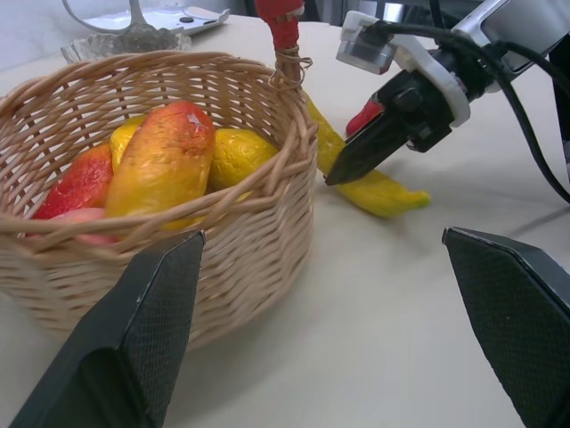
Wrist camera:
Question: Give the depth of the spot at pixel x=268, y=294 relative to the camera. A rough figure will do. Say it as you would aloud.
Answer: twenty centimetres

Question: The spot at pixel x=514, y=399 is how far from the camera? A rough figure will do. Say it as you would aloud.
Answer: seven centimetres

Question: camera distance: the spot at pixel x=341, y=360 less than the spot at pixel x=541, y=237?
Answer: yes

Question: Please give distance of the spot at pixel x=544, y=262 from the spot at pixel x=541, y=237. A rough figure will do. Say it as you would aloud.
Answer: twenty-four centimetres

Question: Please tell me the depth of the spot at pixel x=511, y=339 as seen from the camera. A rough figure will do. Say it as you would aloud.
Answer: seven centimetres

